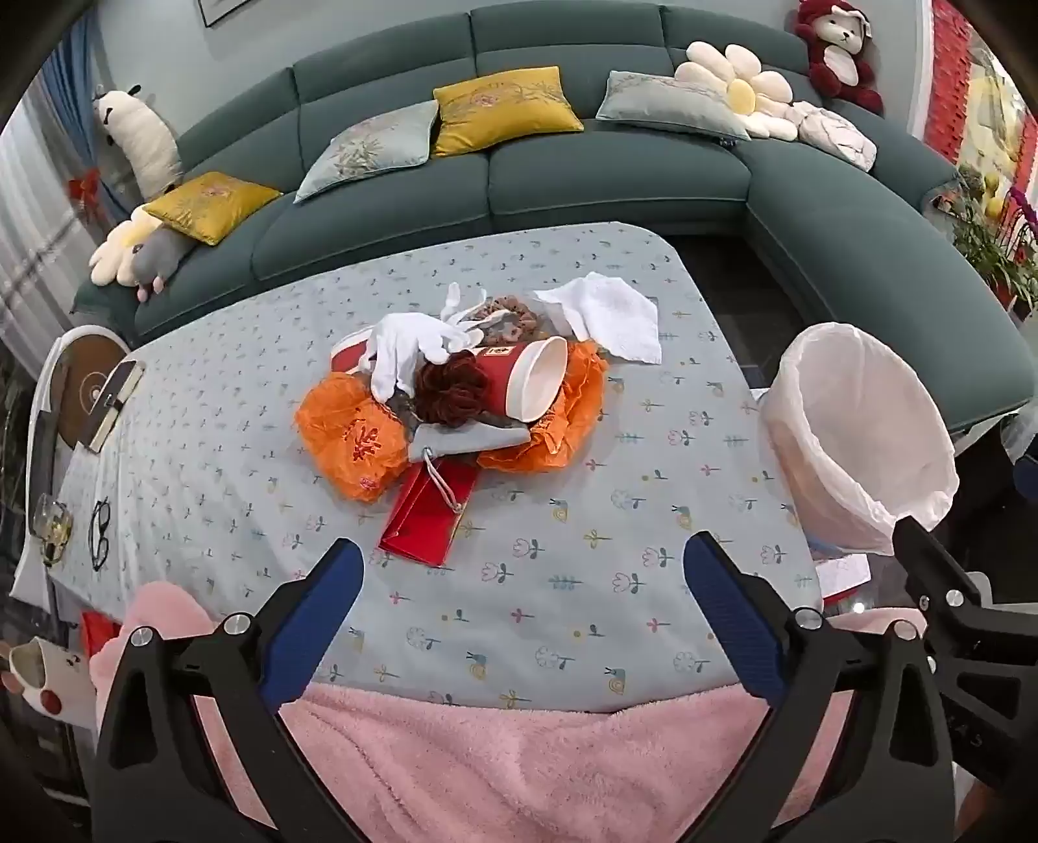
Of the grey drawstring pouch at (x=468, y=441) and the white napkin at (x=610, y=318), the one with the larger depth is the white napkin.
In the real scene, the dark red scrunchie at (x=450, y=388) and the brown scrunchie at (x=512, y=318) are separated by 0.149 m, point to point.
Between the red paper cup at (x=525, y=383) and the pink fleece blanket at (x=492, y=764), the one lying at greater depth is the red paper cup.
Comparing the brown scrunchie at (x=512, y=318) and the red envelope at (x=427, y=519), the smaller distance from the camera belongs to the red envelope.
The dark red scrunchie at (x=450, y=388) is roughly 0.058 m across.
